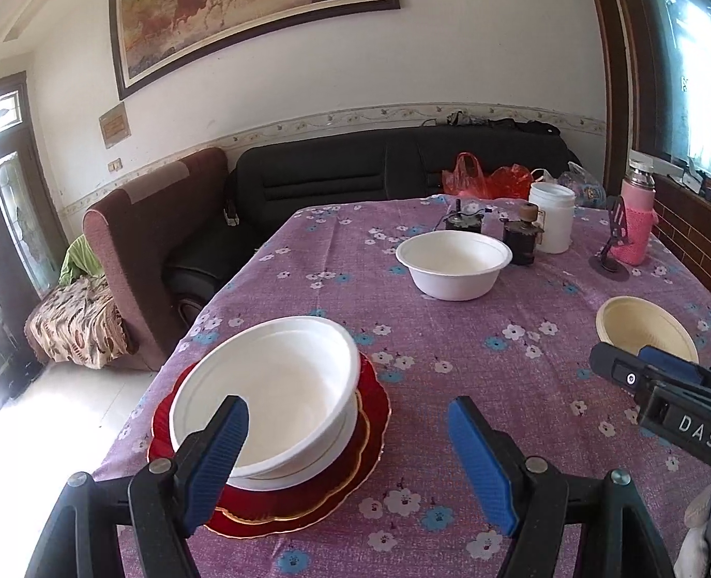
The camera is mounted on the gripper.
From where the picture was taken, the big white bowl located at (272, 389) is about 26.0 centimetres away.
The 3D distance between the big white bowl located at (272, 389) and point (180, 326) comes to 139.6 centimetres.
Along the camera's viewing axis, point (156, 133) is 169.3 centimetres out.
